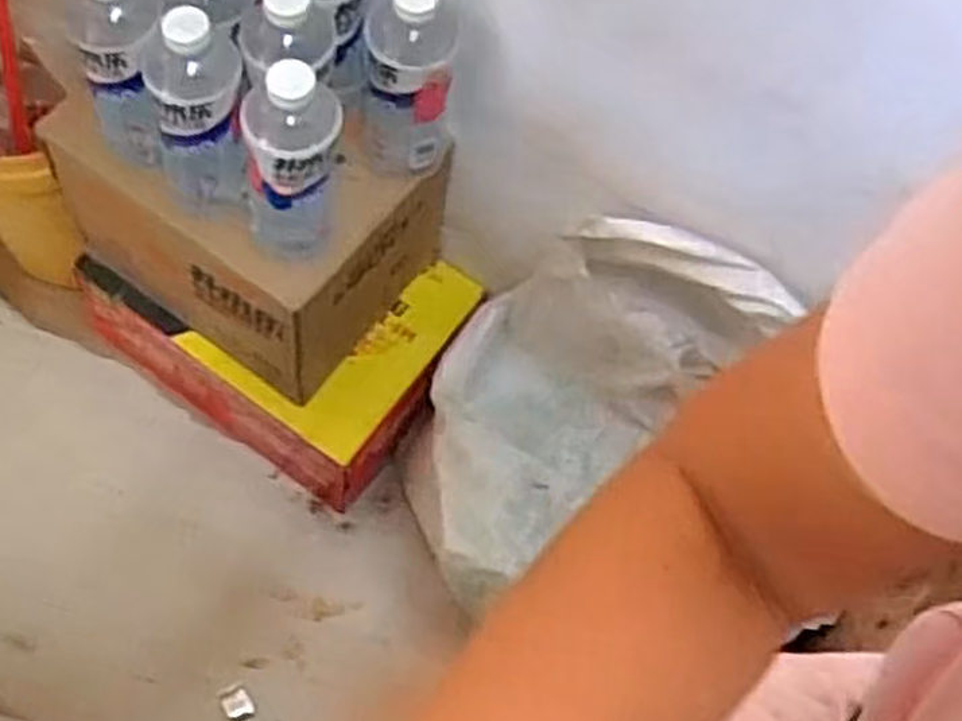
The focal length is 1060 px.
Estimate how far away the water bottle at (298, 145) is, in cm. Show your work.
Edges: (292, 59), (292, 255)
Physical size ~ 17.9 cm
Apparent size = 255 - 59 = 196 px
Distance from the camera = focal length * physical size / apparent size = 1060 * 17.9 / 196 = 96.8 cm
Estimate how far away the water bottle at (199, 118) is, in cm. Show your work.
Edges: (192, 5), (195, 206)
Physical size ~ 18.3 cm
Apparent size = sqrt((195 - 192)**2 + (206 - 5)**2) = 201 px
Distance from the camera = focal length * physical size / apparent size = 1060 * 18.3 / 201 = 96.5 cm
